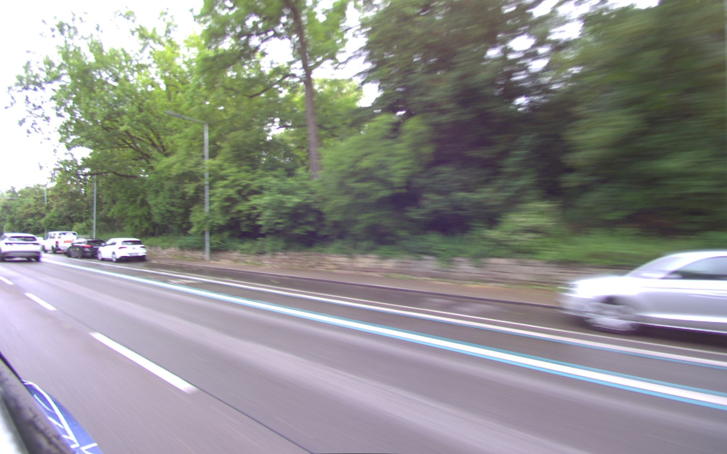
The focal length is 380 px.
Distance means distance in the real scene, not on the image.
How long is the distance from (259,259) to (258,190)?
11.8 feet

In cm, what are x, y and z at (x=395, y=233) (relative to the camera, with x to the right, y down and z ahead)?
(147, 28, 1457)

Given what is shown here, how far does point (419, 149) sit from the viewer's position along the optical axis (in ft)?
46.0

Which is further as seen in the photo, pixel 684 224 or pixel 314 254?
pixel 314 254

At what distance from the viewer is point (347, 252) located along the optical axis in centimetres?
1575

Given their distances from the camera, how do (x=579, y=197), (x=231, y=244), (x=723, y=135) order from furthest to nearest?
(x=231, y=244), (x=579, y=197), (x=723, y=135)

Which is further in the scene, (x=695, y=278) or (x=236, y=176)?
(x=236, y=176)

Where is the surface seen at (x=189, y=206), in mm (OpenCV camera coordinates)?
(-11625, -1284, 26160)

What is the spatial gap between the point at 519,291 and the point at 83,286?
13138 mm

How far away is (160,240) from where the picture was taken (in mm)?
30445

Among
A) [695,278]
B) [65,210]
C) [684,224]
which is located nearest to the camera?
[695,278]

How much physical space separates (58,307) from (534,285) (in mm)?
11655

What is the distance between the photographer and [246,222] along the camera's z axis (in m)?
20.3

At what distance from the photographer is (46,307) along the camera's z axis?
7980 millimetres

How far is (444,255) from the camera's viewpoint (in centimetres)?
1276

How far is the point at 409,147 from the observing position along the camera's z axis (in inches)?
520

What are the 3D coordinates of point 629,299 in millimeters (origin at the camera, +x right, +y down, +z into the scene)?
(4396, 1165, 6104)

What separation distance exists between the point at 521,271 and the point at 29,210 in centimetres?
6589

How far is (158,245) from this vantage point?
28509mm

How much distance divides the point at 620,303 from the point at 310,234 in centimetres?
1408

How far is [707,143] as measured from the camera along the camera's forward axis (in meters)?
8.66

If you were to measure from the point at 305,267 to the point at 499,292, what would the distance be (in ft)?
29.9

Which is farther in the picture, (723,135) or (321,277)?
(321,277)
